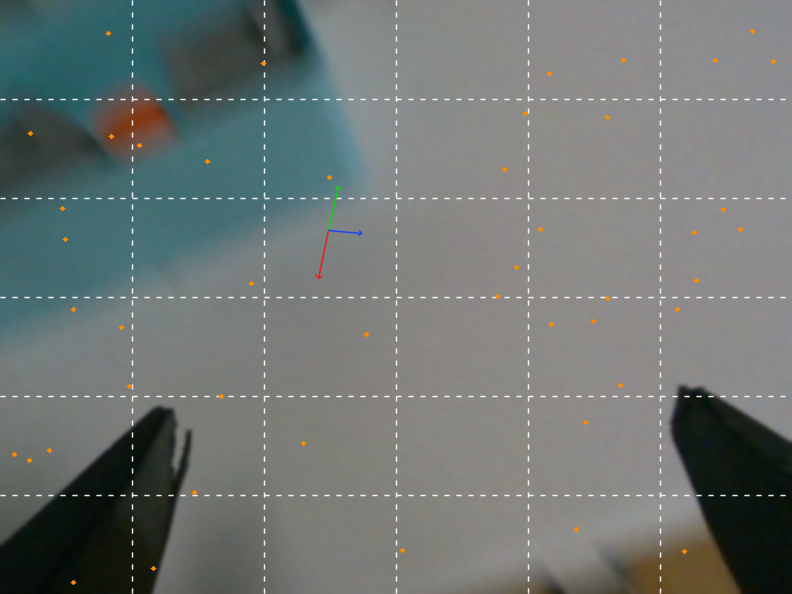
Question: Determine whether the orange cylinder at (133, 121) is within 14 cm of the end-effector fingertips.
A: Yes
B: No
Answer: B

